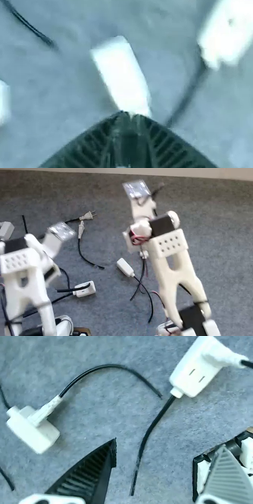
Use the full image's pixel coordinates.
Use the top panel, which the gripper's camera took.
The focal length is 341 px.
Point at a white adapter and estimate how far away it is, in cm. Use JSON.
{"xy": [121, 72], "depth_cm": 22.5}
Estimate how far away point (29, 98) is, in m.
0.258
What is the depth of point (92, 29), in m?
0.252
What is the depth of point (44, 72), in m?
0.256
